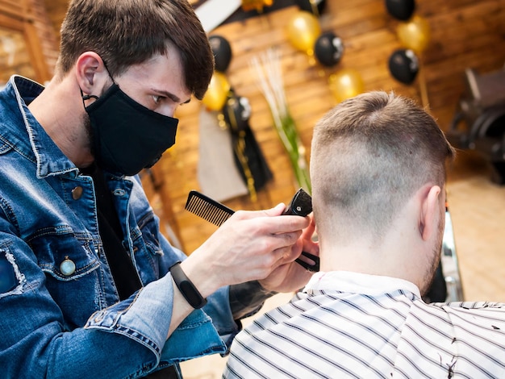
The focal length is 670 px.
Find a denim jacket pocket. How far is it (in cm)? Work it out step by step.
Location: (69, 272)
Opposite edges: (52, 228), (87, 318)
Apparent span = √((87 - 52)² + (318 - 228)²) = 97 px
True span ≈ 11.8 cm
Distance = focal length · true span / apparent span = 670 · 11.8 / 97 = 81.5 cm
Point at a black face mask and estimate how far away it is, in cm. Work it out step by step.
Location: (127, 133)
Opposite edges: (83, 98), (160, 155)
Apparent span = √((160 - 83)² + (155 - 98)²) = 96 px
True span ≈ 13.1 cm
Distance = focal length · true span / apparent span = 670 · 13.1 / 96 = 91.4 cm
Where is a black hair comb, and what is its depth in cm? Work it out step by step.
Location: (224, 213)
Opposite edges: (187, 200), (318, 256)
Apparent span = √((318 - 187)² + (256 - 200)²) = 142 px
True span ≈ 19.1 cm
Distance = focal length · true span / apparent span = 670 · 19.1 / 142 = 90.1 cm
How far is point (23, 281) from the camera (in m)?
0.73
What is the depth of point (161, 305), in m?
0.77
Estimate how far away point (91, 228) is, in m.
0.86
